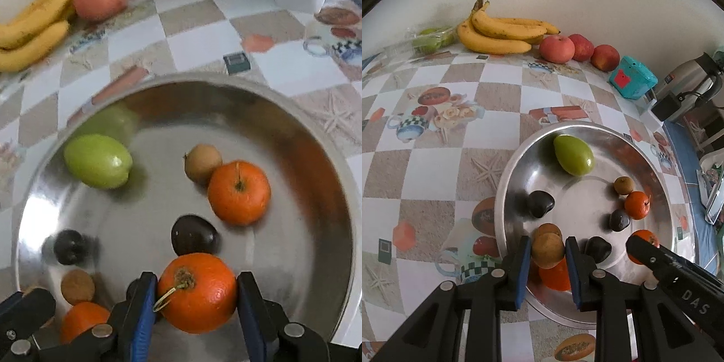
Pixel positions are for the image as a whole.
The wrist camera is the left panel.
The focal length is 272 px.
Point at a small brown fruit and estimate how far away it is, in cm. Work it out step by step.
Pixel: (202, 161)
Edges: (189, 178), (213, 146)
Span in the image = sqrt((213 - 189)**2 + (178 - 146)**2) = 40 px
Actual span ~ 2.5 cm
Depth = focal length * actual span / span in the image = 272 * 2.5 / 40 = 17.0 cm
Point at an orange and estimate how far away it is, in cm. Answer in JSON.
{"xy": [197, 292], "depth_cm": 10.6}
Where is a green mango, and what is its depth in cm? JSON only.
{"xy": [97, 167], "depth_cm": 17.6}
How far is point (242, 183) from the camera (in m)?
0.146
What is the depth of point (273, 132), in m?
0.163
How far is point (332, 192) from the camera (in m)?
0.134
